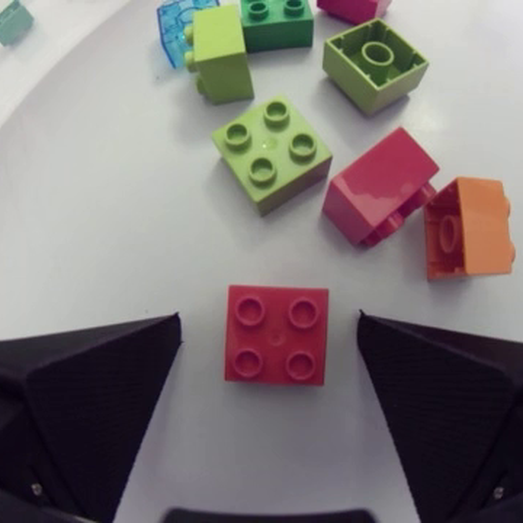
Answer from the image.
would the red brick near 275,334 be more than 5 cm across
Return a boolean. false
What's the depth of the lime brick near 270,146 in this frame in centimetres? 11
